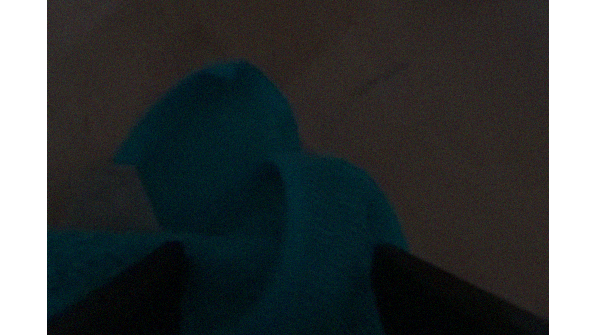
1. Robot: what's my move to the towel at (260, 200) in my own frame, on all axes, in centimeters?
0.7 cm left, 1.3 cm up, 1.0 cm forward
